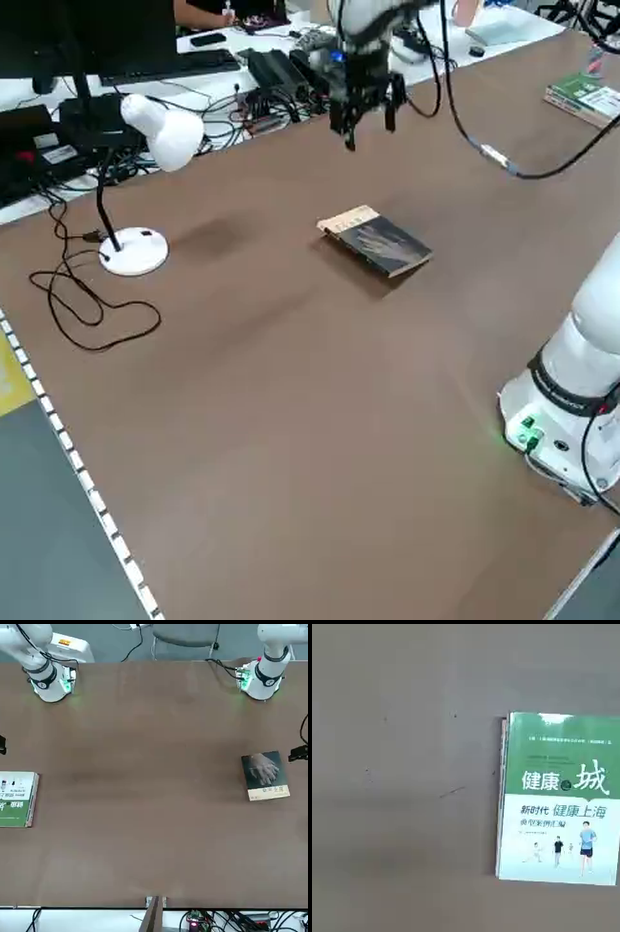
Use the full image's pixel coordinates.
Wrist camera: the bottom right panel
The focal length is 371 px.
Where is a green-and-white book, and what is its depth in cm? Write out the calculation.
Pixel: (565, 800)
Endpoints: (559, 882), (569, 714)
Size in pixels = √((569 − 559)² + (882 − 714)²) = 168 px
Physical size ≈ 23.9 cm
Depth = focal length × physical size ÷ size in pixels = 371 × 23.9 ÷ 168 = 52.8 cm
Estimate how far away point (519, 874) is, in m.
0.543
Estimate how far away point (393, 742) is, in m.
0.551
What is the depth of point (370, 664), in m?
0.533
